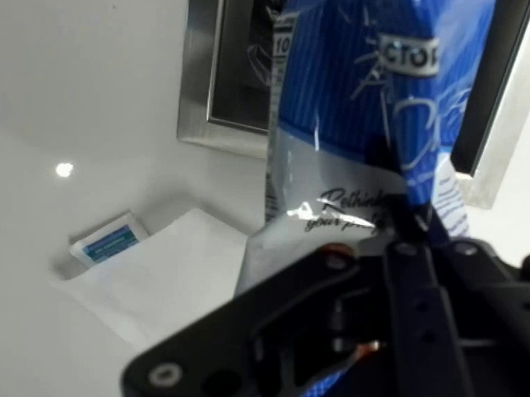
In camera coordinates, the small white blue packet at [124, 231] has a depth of 31.9 cm.
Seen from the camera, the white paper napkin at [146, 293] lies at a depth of 32.6 cm.
